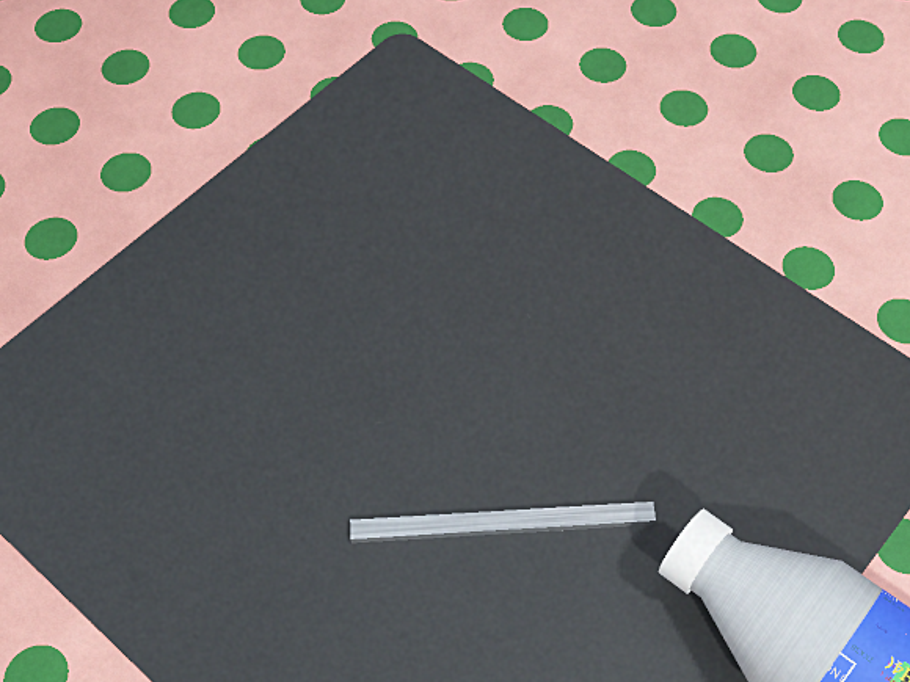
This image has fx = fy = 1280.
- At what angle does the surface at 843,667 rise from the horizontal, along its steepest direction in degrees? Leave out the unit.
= 28
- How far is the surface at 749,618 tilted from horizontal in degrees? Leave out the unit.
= 50
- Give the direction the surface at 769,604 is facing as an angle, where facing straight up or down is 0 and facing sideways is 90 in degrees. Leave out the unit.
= 33
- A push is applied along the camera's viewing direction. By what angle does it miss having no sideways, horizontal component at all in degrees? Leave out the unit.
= 31
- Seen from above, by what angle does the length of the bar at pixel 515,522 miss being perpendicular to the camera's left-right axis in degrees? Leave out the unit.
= 89
